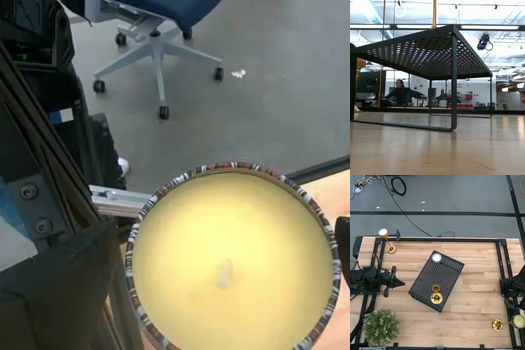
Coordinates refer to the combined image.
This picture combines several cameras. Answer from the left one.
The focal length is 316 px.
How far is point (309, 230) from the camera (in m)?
0.091
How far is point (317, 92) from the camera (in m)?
1.663
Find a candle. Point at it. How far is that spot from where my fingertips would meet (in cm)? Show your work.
Where the fingertips would meet: at (229, 231), depth ~ 10.9 cm
Candle: at (226, 255), depth ~ 9.3 cm
Ahead = object depth - fingertip depth = 9.3 - 10.9 = -1.6 cm
Right of the fingertips ~ -0.3 cm
Down from the fingertips ~ 0.4 cm
Total distance = sqrt(ahead**2 + right**2 + down**2) = sqrt((-1.6)**2 + (-0.3)**2 + 0.4**2) = 1.7 cm
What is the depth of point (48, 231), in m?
0.170
